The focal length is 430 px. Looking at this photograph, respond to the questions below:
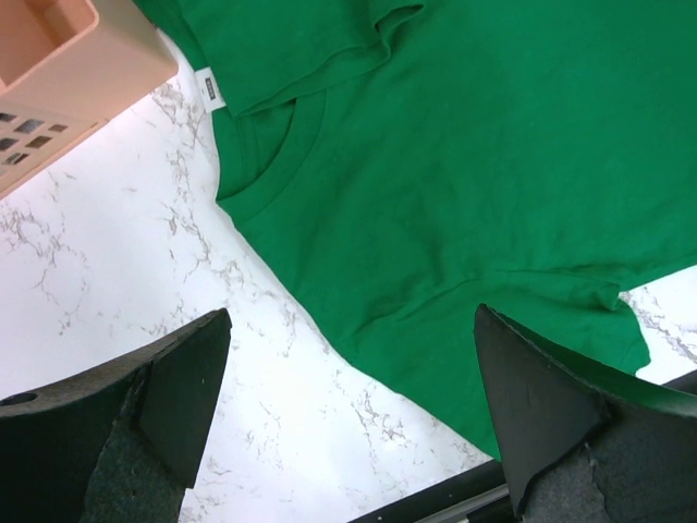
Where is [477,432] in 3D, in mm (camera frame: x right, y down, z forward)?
(95, 131, 329)

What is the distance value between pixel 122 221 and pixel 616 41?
14.50 inches

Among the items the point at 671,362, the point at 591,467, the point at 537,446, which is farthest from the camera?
the point at 671,362

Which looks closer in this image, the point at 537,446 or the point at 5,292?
the point at 537,446

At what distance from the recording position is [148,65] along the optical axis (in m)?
0.268

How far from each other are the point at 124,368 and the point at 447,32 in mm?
282

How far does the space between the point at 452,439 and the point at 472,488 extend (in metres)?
0.049

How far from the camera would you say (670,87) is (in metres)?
0.282

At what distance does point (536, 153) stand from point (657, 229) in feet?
0.337

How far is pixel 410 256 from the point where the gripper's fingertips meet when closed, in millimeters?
166

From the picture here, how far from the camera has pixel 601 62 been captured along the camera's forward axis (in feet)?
0.921

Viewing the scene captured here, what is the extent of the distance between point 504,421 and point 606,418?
5.1 centimetres

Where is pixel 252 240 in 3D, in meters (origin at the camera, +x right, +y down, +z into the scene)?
(-0.074, -0.017, 0.307)

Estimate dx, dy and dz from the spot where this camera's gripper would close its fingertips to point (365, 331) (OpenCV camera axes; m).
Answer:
(0.010, 0.032, 0.168)

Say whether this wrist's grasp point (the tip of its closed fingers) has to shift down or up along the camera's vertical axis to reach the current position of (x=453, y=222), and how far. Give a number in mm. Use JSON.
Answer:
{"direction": "up", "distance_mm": 48}

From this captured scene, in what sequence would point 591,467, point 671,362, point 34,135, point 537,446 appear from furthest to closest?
point 671,362 → point 34,135 → point 537,446 → point 591,467

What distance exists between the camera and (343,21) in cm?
27.9

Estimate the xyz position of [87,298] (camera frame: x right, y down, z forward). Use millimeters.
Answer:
(-208, 27, 329)

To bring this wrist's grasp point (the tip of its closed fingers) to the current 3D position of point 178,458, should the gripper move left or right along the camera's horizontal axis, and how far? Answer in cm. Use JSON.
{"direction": "left", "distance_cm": 4.2}

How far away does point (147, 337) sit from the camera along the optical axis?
0.333m

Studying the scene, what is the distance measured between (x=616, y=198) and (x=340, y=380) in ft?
0.789

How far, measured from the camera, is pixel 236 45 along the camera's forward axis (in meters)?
0.282

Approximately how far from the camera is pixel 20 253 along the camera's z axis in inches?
12.81

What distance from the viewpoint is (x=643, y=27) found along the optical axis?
276mm

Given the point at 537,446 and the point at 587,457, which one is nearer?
the point at 587,457

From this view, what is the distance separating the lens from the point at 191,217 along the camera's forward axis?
0.315 meters
